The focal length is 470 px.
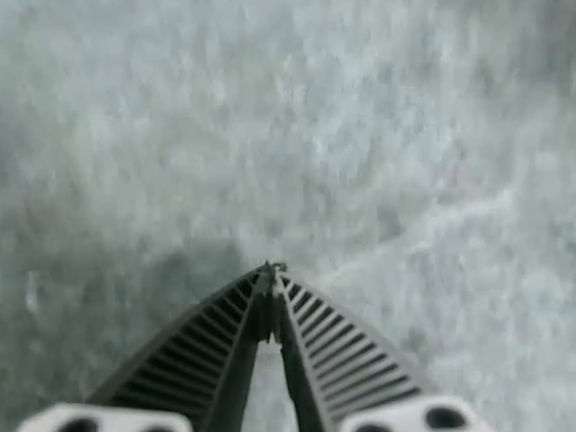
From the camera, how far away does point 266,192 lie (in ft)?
0.473

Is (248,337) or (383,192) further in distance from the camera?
(383,192)

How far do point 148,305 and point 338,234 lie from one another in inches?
2.37

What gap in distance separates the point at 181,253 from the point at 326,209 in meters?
0.046

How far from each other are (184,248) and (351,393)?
3.01 inches

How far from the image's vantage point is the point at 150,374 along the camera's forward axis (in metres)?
0.089

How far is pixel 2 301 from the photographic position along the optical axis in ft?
0.467

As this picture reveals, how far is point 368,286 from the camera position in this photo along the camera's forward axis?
0.137 meters

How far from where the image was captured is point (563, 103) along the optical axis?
144 millimetres

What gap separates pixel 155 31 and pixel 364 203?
9.2 cm

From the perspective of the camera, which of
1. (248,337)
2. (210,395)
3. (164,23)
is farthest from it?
(164,23)

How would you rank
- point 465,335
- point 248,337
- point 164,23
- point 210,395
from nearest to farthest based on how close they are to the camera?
point 210,395, point 248,337, point 465,335, point 164,23

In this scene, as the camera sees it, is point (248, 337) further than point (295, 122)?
No

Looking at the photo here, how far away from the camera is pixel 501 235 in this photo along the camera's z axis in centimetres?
13.7

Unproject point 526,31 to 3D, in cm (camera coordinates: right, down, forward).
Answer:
(7.9, -6.1, 15.1)

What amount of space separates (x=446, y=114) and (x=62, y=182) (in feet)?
0.403

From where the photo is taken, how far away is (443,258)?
0.137 m

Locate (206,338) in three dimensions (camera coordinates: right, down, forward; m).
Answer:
(-0.017, 0.026, 0.099)

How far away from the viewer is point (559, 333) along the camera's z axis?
0.429 ft

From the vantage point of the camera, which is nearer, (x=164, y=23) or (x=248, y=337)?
(x=248, y=337)

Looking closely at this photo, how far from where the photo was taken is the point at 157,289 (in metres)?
0.141

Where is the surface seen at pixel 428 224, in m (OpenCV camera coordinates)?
(0.042, 0.003, 0.139)
